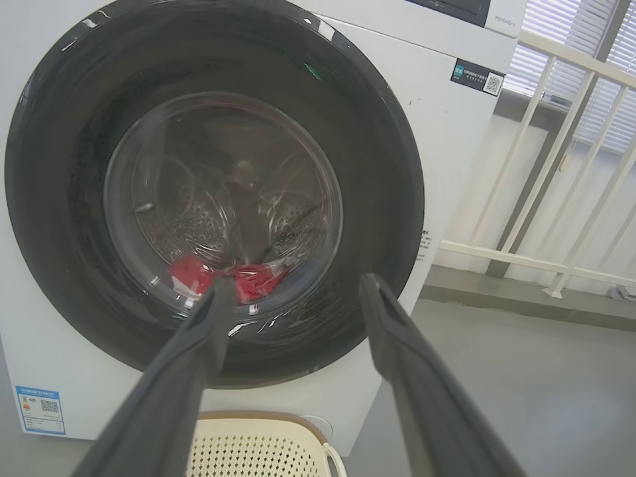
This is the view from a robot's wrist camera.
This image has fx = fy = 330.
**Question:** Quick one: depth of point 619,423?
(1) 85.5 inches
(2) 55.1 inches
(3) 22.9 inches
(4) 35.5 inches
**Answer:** 4

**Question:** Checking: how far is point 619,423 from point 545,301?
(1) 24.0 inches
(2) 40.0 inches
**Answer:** 1

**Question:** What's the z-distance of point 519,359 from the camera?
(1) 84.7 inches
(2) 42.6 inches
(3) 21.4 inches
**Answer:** 2

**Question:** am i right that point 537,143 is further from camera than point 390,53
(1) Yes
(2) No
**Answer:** 1

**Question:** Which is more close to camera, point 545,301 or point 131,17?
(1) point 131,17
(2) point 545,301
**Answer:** 1

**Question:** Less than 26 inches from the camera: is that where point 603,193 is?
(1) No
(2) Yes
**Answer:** 1

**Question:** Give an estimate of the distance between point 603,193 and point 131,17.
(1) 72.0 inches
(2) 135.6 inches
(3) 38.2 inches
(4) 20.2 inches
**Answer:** 1

